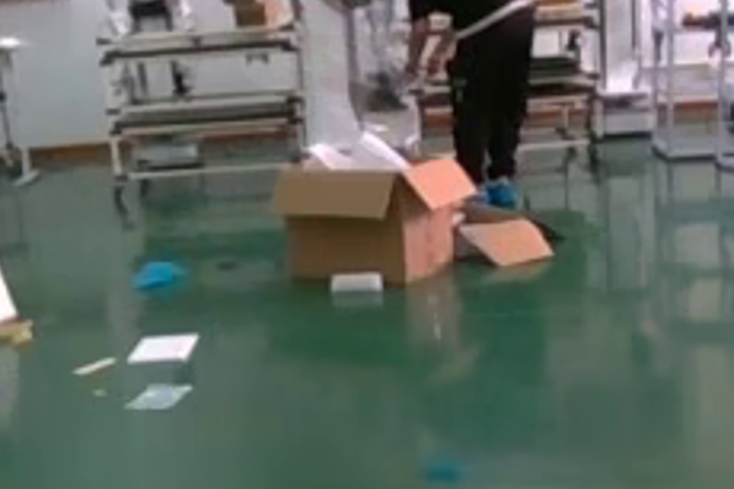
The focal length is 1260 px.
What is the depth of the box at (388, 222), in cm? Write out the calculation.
Actual size ≈ 64.6 cm
Opposite edges: (285, 222), (454, 222)
Apparent size = 454 - 285 = 169 px
Distance from the camera = focal length · actual size / apparent size = 1260 · 64.6 / 169 = 481.6 cm
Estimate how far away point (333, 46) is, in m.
6.088
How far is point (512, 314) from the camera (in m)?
4.283
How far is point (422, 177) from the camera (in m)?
4.499
